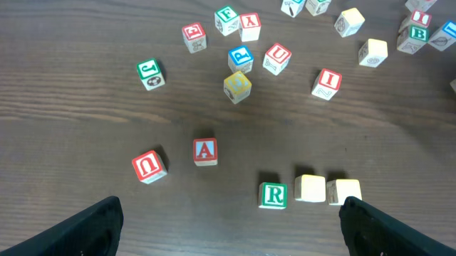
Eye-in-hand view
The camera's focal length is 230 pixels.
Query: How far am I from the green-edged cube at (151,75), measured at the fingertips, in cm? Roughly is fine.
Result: 28cm
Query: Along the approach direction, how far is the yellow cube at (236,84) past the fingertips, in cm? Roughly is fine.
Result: 25cm
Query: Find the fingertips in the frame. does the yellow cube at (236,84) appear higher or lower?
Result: Higher
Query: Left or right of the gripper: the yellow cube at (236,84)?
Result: Right
